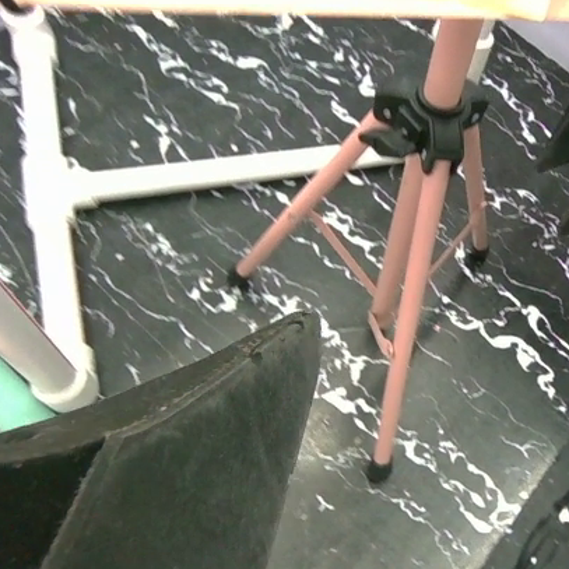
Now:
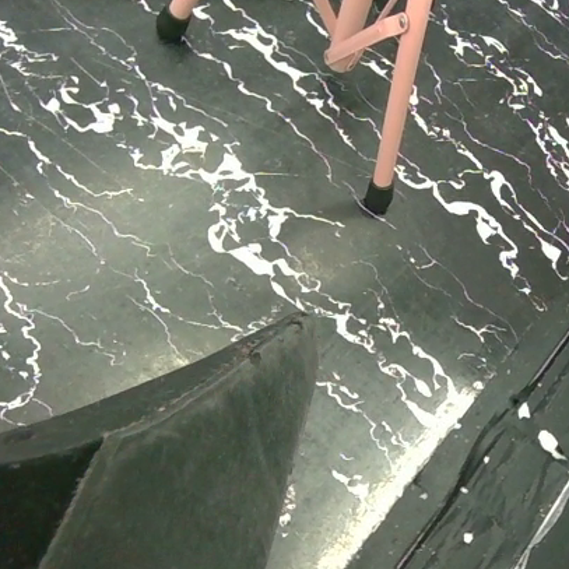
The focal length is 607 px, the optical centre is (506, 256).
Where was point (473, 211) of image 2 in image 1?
[514, 344]
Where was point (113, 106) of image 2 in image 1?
[236, 289]
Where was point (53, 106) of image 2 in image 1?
[195, 295]
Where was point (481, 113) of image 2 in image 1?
[517, 258]
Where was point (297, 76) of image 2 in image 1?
[368, 246]
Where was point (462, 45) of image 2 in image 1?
[498, 200]
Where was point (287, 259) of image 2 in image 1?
[365, 398]
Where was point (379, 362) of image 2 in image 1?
[441, 480]
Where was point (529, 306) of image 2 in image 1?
[566, 423]
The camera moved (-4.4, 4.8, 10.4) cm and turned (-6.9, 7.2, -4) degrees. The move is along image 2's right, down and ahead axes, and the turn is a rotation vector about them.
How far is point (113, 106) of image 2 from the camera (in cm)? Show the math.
Same point in image 1: (236, 289)
Lens distortion: small
Without the rotation = (236, 289) rotated by (6.9, -7.2, 4) degrees = (139, 192)
Disparity in y = 192 - 106 = 86 px
Pixels from centre = 192 - 256 = -64 px
Depth = (focal length * move down - pixels from centre * move ahead) / disparity = (607 * 4.8 - (-64) * 10.4) / 86 = (2913.6 - (-665.6)) / 86 = 3579.2 / 86 = 41.6 cm
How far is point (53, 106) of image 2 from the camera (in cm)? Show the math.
Same point in image 1: (195, 295)
Lens distortion: too large to triangulate
Estimated depth: about 39.1 cm
